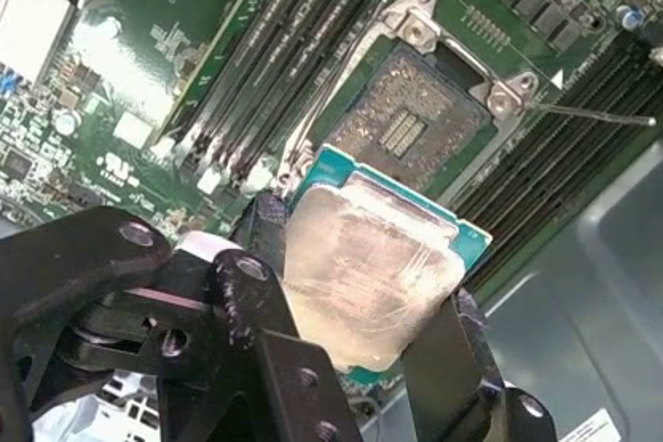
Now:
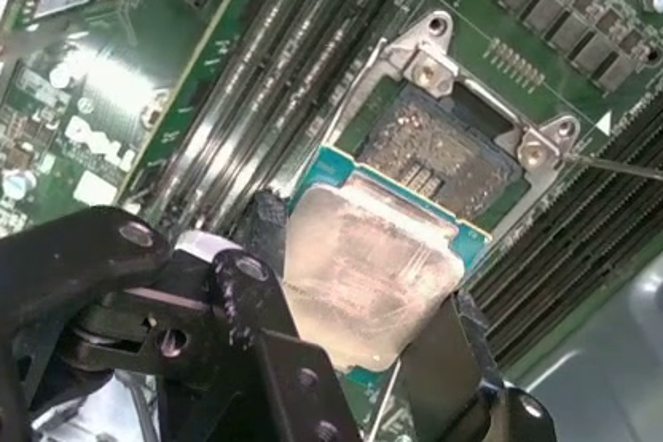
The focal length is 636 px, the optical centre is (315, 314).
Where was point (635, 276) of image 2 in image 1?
[582, 210]
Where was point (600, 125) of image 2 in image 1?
[554, 80]
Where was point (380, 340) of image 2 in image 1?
moved
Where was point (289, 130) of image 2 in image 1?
[300, 79]
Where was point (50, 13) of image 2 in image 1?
out of view
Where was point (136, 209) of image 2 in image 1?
[170, 144]
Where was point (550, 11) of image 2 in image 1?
out of view
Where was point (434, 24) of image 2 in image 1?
out of view
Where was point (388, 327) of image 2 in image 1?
moved
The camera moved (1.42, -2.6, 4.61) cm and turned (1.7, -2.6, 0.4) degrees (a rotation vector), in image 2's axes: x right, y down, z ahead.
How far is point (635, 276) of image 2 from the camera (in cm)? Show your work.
Same point in image 1: (582, 210)
Lens distortion: small
Without the rotation = (582, 210) rotated by (-1.7, 2.6, -0.4) degrees = (615, 225)
Shift in y = 225 − 276 = -51 px
Pixels from centre = 225 − 314 = -89 px
Depth = (focal length × move down − pixels from centre × move ahead) / shift = (636 × (-2.6) − (-89) × 4.61) / (-51) = (-1653.6 − (-410.29)) / (-51) = -1243.31 / (-51) = 24.4 cm
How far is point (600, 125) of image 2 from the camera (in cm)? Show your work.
Same point in image 1: (554, 80)
Lens distortion: small
Without the rotation = (554, 80) rotated by (-1.7, 2.6, -0.4) degrees = (583, 95)
Shift in y = 95 − 125 = -30 px
Pixels from centre = 95 − 314 = -219 px
Depth = (focal length × move down − pixels from centre × move ahead) / shift = (636 × (-2.6) − (-219) × 4.61) / (-30) = (-1653.6 − (-1009.59)) / (-30) = -644.01 / (-30) = 21.5 cm
